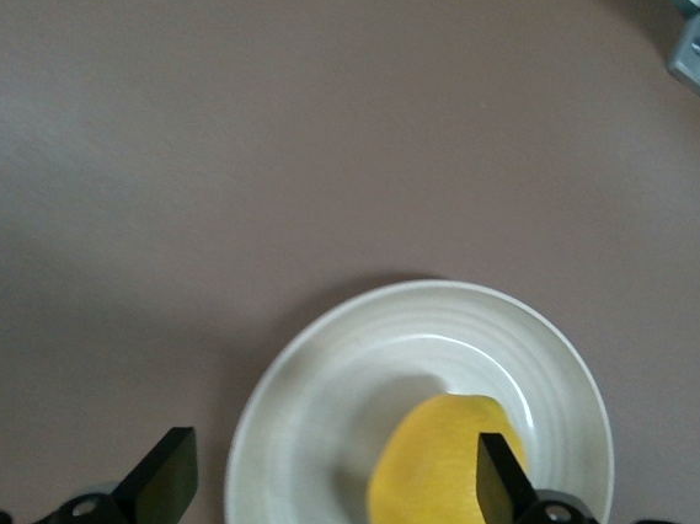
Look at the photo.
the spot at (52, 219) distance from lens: 22.5cm
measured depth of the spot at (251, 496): 21.9cm
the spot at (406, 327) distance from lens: 24.1cm
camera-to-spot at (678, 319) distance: 28.4cm
